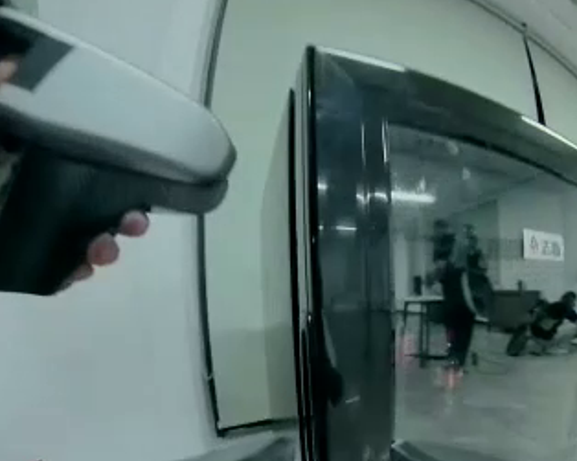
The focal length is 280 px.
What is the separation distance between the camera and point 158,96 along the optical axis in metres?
0.091

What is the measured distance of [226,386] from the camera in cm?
75.2

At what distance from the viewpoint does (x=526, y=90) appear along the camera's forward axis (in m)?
1.291

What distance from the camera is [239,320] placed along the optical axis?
79.0 cm

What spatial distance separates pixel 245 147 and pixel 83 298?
2.008 feet

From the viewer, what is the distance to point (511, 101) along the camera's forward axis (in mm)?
1240

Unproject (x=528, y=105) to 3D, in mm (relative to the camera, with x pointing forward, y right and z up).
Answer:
(1278, 1343, 831)

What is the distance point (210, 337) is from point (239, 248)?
0.895 ft

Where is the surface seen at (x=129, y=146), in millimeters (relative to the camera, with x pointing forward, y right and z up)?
(84, -49, 27)

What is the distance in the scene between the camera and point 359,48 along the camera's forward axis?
1038mm

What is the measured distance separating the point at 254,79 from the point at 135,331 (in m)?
0.835

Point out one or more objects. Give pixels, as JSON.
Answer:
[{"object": "glass door", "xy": [486, 305]}]

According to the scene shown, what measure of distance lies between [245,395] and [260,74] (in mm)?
1040

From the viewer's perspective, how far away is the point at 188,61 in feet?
2.321

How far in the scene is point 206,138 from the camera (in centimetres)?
10.0
